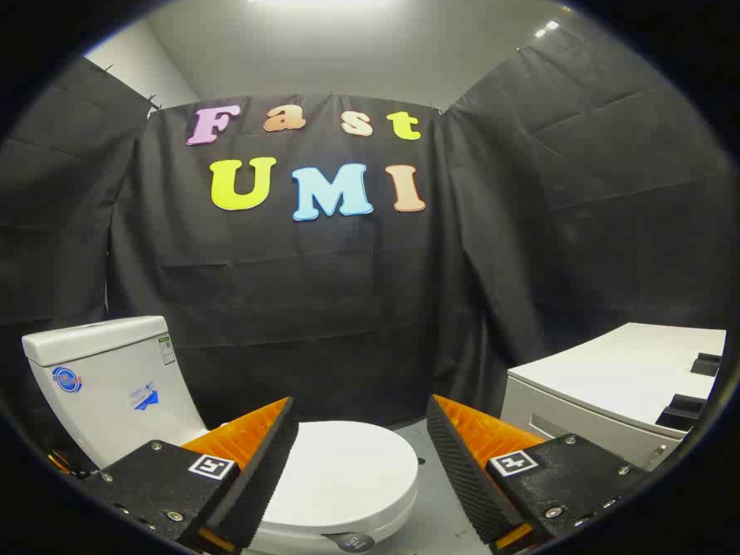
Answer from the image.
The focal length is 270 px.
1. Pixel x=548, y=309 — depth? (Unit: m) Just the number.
0.762
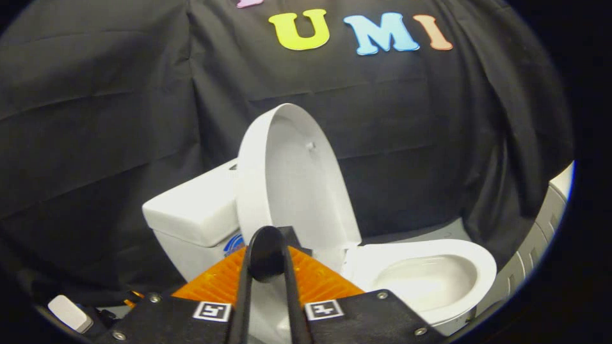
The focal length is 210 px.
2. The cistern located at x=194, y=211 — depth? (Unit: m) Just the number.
0.155
